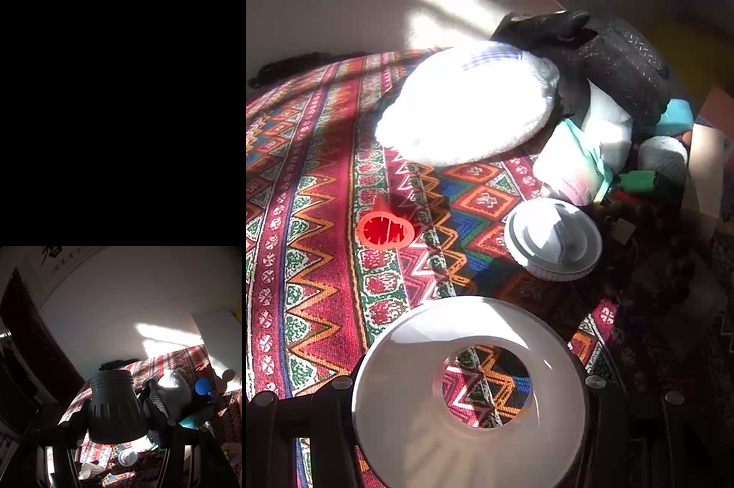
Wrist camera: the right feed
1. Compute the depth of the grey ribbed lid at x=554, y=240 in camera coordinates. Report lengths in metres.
That's 0.165 metres.
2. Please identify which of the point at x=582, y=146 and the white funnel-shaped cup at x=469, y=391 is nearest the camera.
The white funnel-shaped cup at x=469, y=391 is in front.
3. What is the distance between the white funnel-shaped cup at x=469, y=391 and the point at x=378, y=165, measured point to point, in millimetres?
Around 190 millimetres.
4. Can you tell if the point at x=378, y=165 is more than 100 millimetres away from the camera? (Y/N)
Y
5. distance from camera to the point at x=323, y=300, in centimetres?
That's 14.2 centimetres.
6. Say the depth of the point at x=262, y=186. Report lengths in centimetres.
That's 19.1 centimetres.
